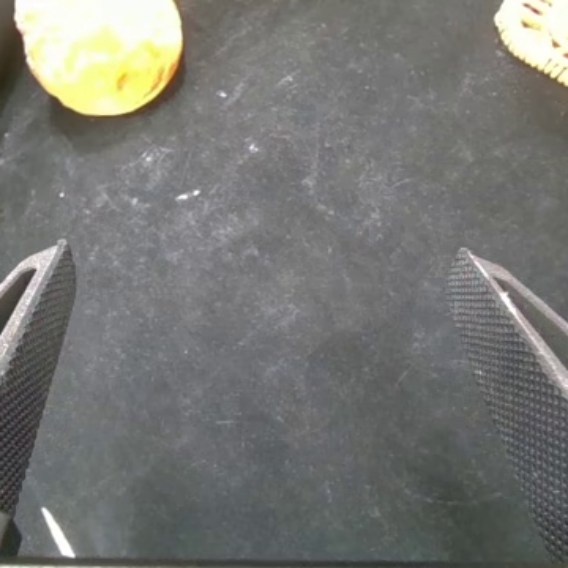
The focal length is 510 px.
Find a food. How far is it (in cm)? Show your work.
Location: (104, 44)
Edges: (27, 57), (179, 57)
Size in the image = 179 - 27 = 152 px
True size: about 7.0 cm
Distance from the camera = focal length * true size / size in the image = 510 * 7.0 / 152 = 23.5 cm
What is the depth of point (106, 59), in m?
0.226
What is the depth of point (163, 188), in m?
0.235
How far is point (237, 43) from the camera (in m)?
0.253
